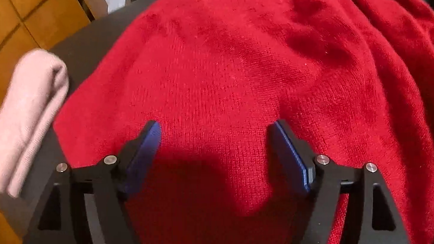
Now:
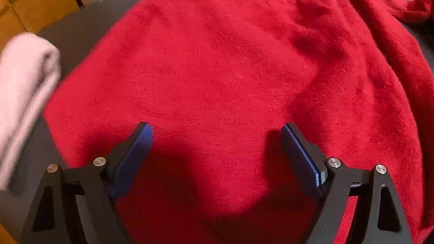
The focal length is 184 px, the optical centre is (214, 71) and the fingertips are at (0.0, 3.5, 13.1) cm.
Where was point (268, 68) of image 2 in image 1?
[264, 70]
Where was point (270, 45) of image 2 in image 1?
[267, 46]
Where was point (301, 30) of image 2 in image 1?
[297, 29]
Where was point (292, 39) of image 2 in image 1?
[288, 39]
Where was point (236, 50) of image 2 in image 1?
[232, 54]
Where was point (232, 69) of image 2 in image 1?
[228, 73]
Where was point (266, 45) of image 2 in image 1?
[262, 47]
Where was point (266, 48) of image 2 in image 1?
[262, 50]
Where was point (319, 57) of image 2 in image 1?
[318, 56]
